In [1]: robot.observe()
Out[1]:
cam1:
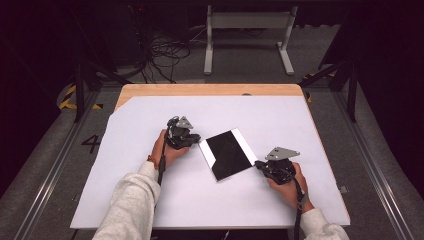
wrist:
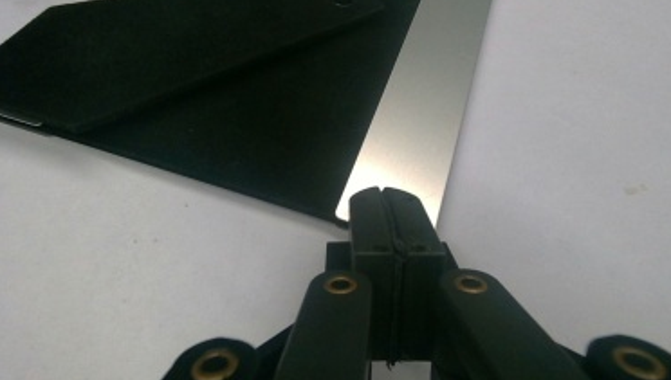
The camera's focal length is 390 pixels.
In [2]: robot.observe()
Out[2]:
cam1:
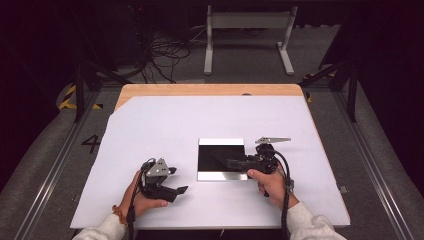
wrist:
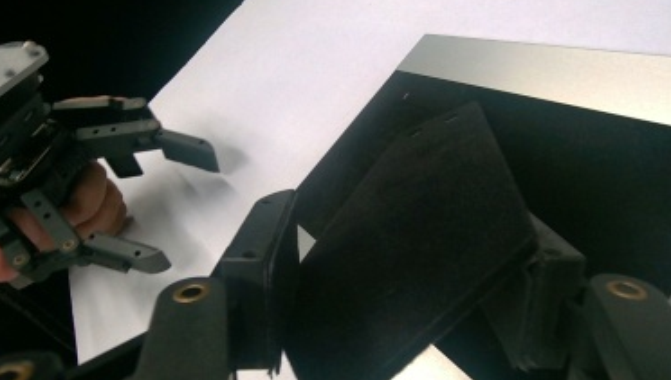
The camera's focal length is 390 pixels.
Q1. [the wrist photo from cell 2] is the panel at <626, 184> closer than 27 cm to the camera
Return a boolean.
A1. True

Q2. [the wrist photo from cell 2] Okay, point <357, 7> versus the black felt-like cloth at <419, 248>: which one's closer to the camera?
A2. black felt-like cloth at <419, 248>

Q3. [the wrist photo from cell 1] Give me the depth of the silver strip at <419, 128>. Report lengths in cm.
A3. 13.3

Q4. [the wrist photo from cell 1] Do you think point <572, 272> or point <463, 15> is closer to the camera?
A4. point <572, 272>

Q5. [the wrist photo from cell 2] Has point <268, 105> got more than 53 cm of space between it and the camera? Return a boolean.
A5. False

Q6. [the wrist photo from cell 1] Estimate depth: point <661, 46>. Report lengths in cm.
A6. 15.9

